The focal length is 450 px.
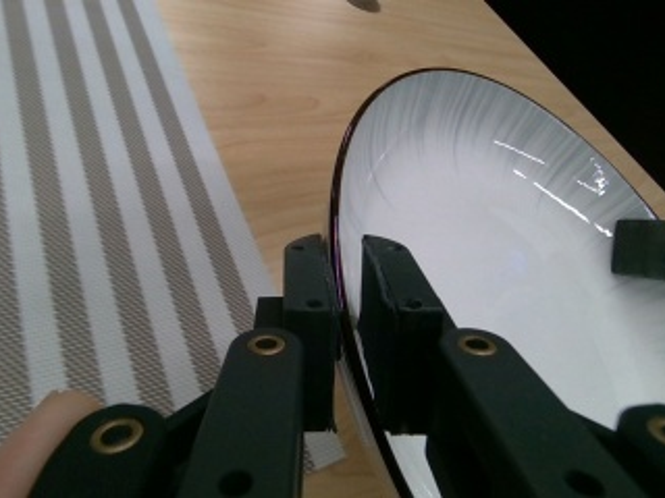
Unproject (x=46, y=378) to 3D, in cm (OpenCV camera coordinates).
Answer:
(-10.3, 4.7, 15.5)

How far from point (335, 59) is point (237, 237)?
21.5cm

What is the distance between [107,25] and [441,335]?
0.300 m

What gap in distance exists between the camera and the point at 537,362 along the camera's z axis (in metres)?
0.172

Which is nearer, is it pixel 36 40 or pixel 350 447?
pixel 350 447

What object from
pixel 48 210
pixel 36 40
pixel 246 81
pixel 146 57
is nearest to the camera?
pixel 48 210

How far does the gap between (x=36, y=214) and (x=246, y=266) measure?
9.5cm

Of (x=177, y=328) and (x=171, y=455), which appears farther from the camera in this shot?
(x=177, y=328)

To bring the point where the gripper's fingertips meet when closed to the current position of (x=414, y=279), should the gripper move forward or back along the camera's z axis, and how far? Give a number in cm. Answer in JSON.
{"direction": "back", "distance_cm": 2.6}

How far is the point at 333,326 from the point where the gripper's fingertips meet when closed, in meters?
0.035

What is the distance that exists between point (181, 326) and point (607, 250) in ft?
0.635

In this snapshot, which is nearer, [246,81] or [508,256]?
[508,256]

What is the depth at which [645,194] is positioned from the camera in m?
0.476

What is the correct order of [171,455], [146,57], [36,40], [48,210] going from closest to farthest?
[171,455], [48,210], [36,40], [146,57]

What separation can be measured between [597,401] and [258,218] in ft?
0.560

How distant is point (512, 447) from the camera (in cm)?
5.3

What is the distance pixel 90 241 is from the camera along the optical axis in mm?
191

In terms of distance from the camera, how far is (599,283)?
20.8cm

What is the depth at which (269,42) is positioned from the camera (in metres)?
0.345

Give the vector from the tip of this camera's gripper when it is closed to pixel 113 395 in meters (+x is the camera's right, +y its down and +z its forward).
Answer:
(-0.083, 0.047, 0.047)

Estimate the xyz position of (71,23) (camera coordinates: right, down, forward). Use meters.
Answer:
(-0.160, -0.138, 0.264)

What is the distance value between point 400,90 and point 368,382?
0.119 metres

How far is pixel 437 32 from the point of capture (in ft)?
1.621

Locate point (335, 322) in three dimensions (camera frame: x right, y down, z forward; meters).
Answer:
(0.000, 0.014, 0.083)

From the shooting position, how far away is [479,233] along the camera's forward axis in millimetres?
190

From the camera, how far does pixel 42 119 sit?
21.6cm

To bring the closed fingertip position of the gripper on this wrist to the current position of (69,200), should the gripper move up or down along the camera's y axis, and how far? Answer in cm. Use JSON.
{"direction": "up", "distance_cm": 3.0}
